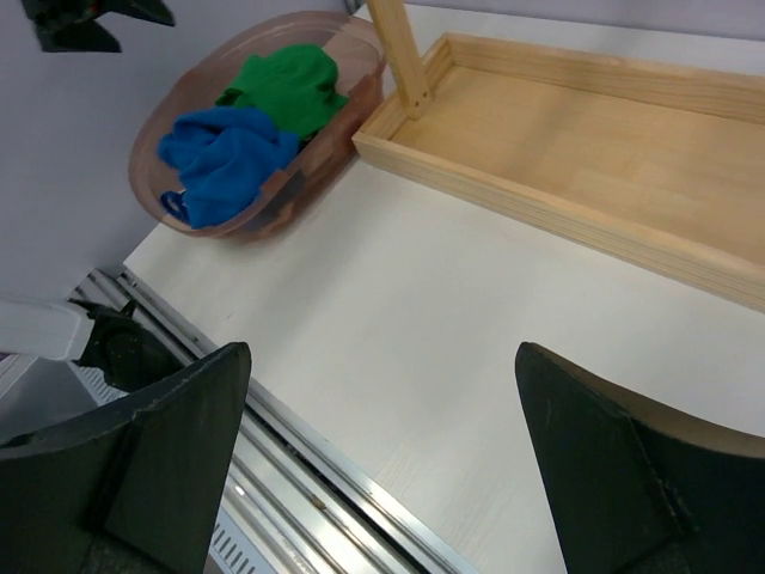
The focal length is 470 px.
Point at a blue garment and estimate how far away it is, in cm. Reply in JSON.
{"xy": [224, 150], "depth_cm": 58.8}
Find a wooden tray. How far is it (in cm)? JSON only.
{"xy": [634, 158], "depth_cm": 55.0}
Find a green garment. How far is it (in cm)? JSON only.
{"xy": [288, 84], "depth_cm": 64.4}
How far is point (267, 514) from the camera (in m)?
0.50
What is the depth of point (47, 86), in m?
0.66
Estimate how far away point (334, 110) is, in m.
0.68
